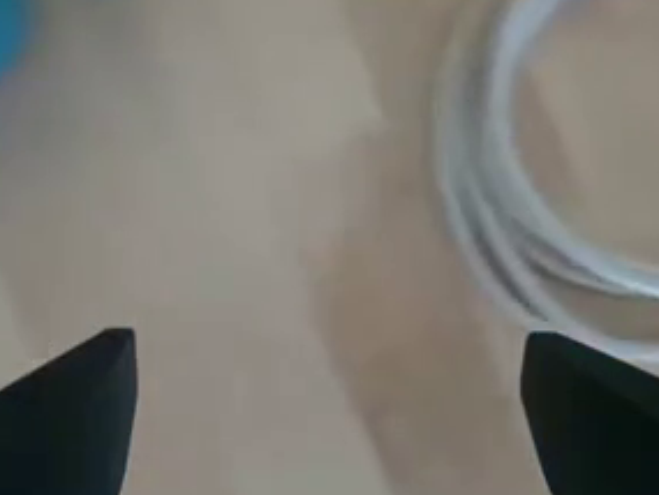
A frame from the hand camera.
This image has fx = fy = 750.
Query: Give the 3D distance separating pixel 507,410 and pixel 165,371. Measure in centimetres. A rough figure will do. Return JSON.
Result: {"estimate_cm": 11}
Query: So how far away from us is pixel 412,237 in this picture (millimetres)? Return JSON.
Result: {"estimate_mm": 250}
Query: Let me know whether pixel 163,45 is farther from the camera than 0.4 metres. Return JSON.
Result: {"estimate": false}
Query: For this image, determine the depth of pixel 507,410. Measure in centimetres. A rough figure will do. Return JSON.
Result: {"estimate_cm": 25}
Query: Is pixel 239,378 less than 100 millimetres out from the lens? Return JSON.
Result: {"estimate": false}
